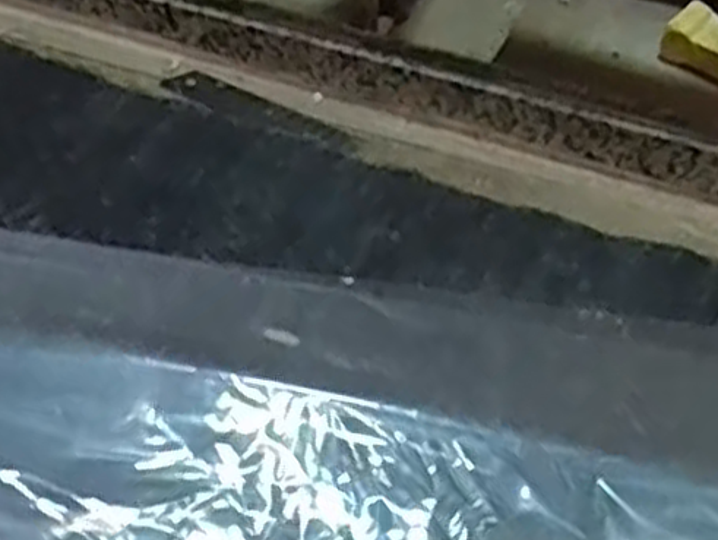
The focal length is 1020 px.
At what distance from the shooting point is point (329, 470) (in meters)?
0.31

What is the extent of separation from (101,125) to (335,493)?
0.711 ft

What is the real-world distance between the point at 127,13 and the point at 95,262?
20.2 cm

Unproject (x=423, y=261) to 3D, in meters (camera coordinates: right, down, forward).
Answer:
(0.025, -0.003, 0.393)

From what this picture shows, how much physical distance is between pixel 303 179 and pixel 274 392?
0.12 meters

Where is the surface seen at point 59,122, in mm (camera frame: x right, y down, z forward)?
(-131, -64, 449)

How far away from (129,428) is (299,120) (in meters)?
0.18

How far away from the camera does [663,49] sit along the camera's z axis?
1.431ft

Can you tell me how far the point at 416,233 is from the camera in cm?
40.4

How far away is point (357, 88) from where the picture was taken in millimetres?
451

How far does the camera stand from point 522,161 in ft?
1.41

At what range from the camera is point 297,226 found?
1.339ft

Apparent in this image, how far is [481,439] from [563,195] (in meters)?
0.13

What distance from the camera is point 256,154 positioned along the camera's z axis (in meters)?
0.43

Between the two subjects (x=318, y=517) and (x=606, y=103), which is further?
(x=606, y=103)

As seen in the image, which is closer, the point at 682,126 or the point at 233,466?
the point at 233,466

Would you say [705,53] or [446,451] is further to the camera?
[705,53]

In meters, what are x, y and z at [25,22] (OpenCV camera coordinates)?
(-0.159, -0.118, 0.493)

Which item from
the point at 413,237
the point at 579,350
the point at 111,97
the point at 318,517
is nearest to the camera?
the point at 318,517

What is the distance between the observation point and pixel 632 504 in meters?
0.32

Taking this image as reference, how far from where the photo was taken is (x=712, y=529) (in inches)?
12.49

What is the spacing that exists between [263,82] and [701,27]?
0.628 ft

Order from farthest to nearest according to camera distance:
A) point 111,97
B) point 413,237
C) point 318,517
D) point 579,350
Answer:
point 111,97
point 413,237
point 579,350
point 318,517
